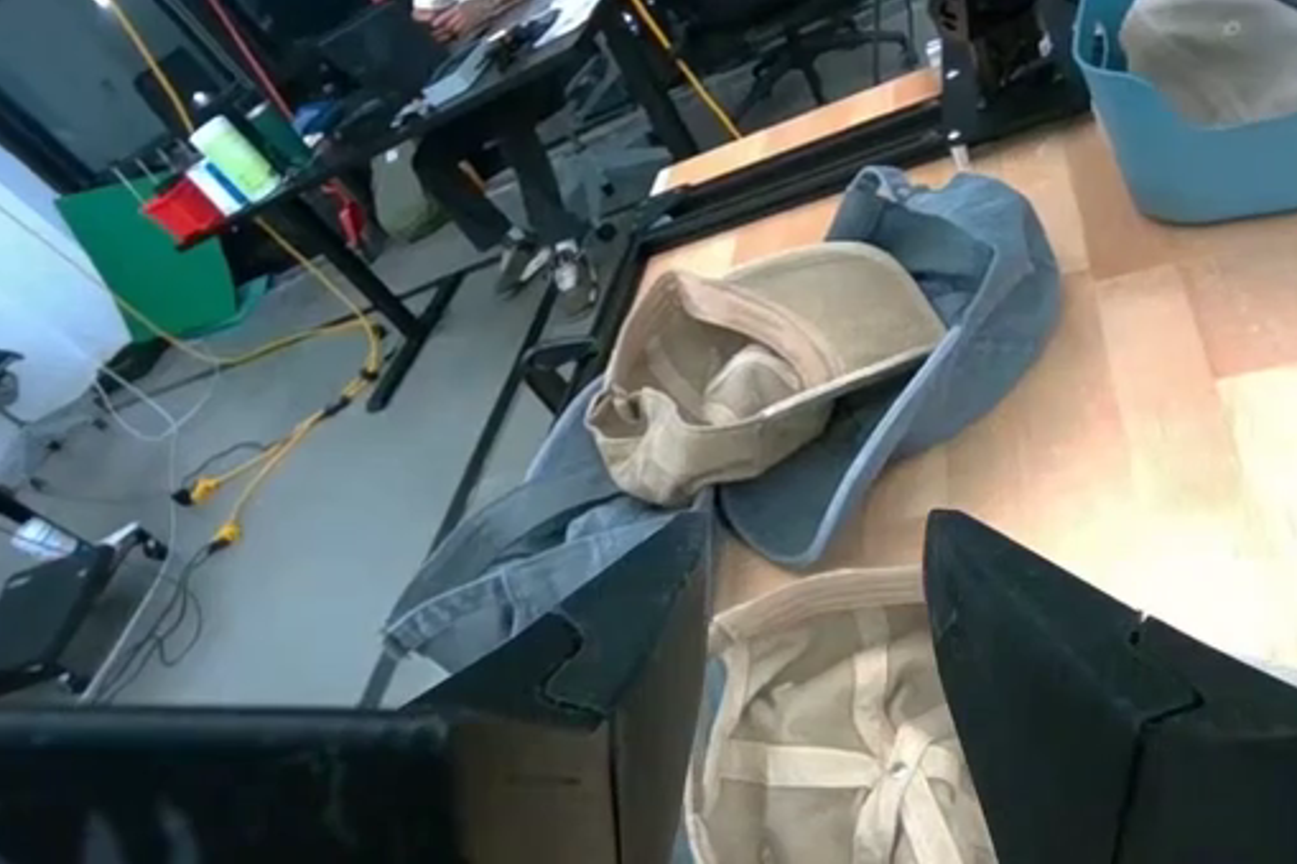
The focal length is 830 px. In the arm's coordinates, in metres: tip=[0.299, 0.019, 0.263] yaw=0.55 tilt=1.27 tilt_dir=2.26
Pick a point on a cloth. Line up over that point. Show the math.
Cloth: at (829, 768)
Spot straight below the gripper: below the picture
Error right in the picture ~ -0.070 m
Error up in the picture ~ 0.092 m
Picture right, in the arm's axes = (cos(yaw), sin(yaw)) = (cos(0.55), sin(0.55)) = (0.853, 0.523)
Picture up, in the arm's axes = (-sin(yaw), cos(yaw)) = (-0.523, 0.853)
Move = error right * picture right + error up * picture up = -0.070 * (0.853, 0.523) + 0.092 * (-0.523, 0.853) = (-0.108, 0.042) m
Target = tip + move = (0.299, 0.019) + (-0.108, 0.042) = (0.191, 0.061) m
Length of the move = sqrt((-0.108)**2 + 0.042**2) = 0.116 m
Lined up before moving (within 0.02 m)? 0.116 >= 0.02, so no
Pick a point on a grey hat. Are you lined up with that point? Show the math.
Grey hat: at (959, 230)
Spot straight below the gripper: below the picture
Error right in the picture ~ 0.054 m
Error up in the picture ~ 0.353 m
Picture right, in the arm's axes = (cos(yaw), sin(yaw)) = (cos(0.55), sin(0.55)) = (0.853, 0.523)
Picture up, in the arm's axes = (-sin(yaw), cos(yaw)) = (-0.523, 0.853)
Move = error right * picture right + error up * picture up = 0.054 * (0.853, 0.523) + 0.353 * (-0.523, 0.853) = (-0.139, 0.329) m
Target = tip + move = (0.299, 0.019) + (-0.139, 0.329) = (0.160, 0.348) m
Length of the move = sqrt((-0.139)**2 + 0.329**2) = 0.357 m
Lined up (within 0.02 m)? 0.357 >= 0.02, so no
